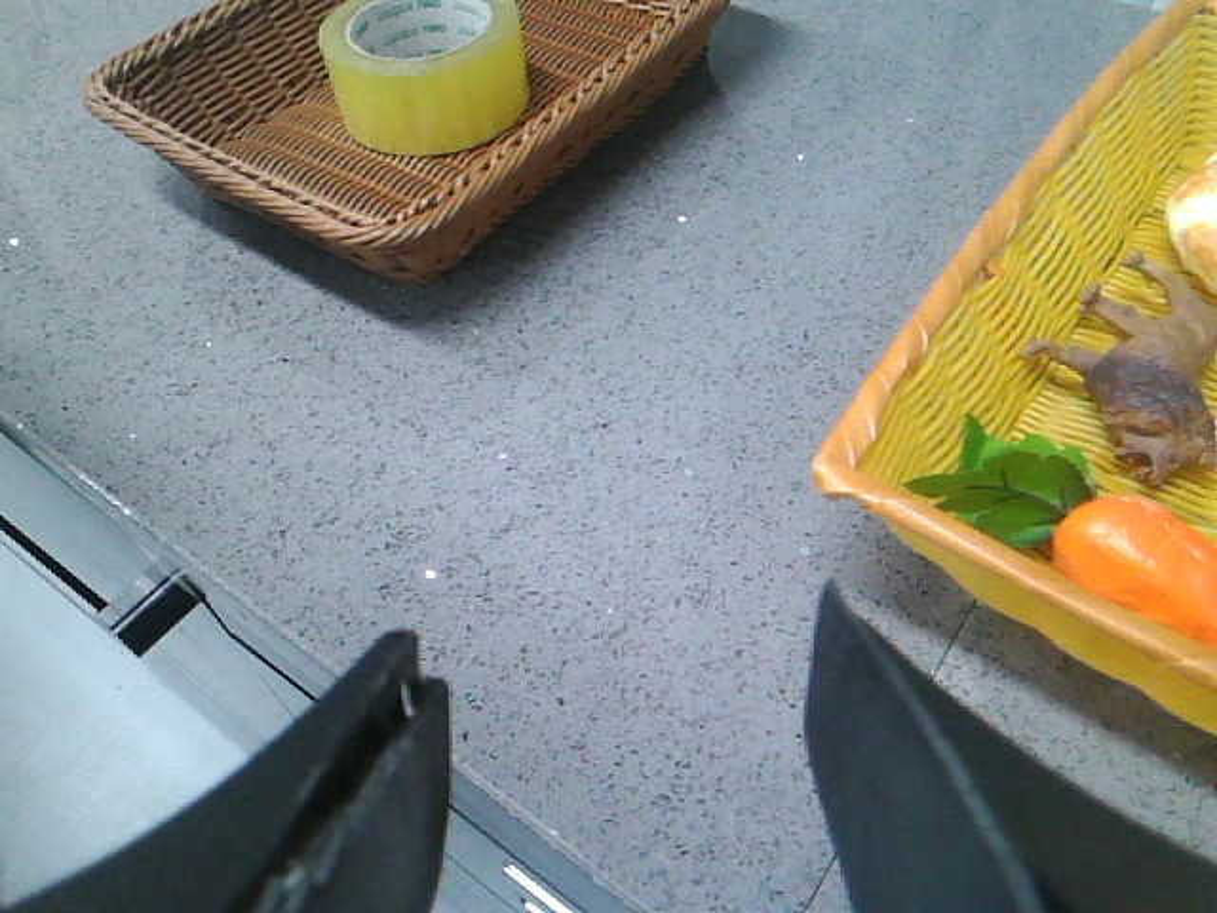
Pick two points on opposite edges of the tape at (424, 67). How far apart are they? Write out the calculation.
Physical size ≈ 10.7 cm
Edges: (329, 77), (527, 77)
Size in pixels = 527 − 329 = 198 px
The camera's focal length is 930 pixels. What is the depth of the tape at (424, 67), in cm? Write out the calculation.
Distance from the camera = focal length × physical size ÷ size in pixels = 930 × 10.7 ÷ 198 = 50.3 cm
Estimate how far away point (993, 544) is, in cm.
27.4
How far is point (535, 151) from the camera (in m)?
0.443
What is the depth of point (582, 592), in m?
0.360
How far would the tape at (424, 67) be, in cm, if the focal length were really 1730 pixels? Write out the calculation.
Distance from the camera = focal length × physical size ÷ size in pixels = 1730 × 10.7 ÷ 198 = 93.5 cm
